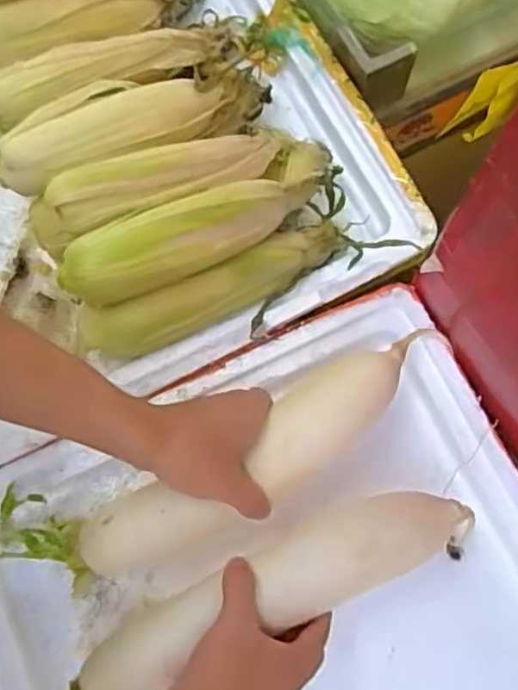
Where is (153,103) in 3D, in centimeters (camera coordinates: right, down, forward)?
(-8.9, -20.8, 56.1)

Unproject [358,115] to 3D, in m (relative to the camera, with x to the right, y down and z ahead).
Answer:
(0.094, -0.216, 0.605)

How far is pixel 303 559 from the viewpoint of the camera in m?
0.468

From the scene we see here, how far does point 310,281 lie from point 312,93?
0.630ft

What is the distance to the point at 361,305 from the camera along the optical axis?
582mm

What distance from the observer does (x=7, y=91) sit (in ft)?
1.823

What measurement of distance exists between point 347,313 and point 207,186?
0.165 m

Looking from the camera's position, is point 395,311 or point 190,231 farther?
point 395,311

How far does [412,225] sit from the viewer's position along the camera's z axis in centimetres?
59.1

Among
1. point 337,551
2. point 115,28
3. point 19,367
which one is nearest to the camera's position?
point 19,367

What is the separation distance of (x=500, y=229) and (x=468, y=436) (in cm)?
20.6

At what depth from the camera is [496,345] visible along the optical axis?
1.642 feet

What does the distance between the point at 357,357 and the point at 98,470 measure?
0.238 metres

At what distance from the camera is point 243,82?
599mm

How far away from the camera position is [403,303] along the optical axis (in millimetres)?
581

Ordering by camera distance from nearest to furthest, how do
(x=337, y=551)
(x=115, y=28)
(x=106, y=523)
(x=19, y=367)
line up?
(x=19, y=367), (x=337, y=551), (x=106, y=523), (x=115, y=28)

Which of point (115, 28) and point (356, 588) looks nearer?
point (356, 588)

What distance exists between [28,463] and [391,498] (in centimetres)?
29.5

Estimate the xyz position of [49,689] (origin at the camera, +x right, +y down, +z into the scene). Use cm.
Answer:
(-16.2, 26.6, 53.9)

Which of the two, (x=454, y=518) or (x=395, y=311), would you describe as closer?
(x=454, y=518)

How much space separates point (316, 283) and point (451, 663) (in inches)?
12.98

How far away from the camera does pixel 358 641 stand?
1.824 feet

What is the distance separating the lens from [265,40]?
646 mm
